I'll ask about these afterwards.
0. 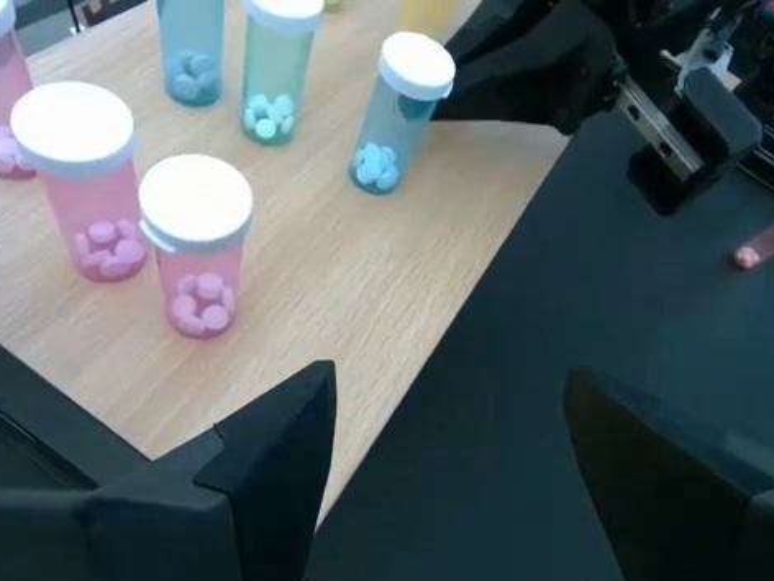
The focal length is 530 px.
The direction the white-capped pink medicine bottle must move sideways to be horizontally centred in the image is right.
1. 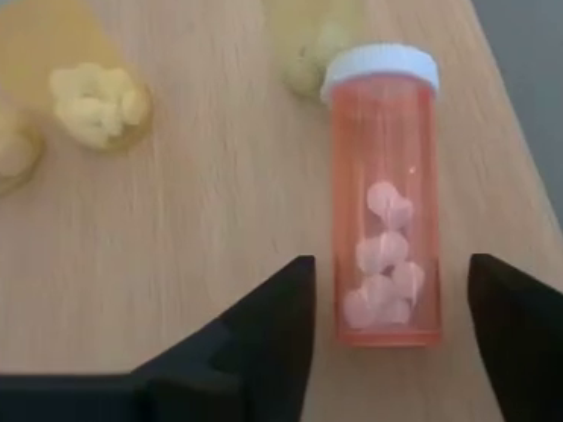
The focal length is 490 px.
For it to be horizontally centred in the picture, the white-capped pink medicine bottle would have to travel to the left.
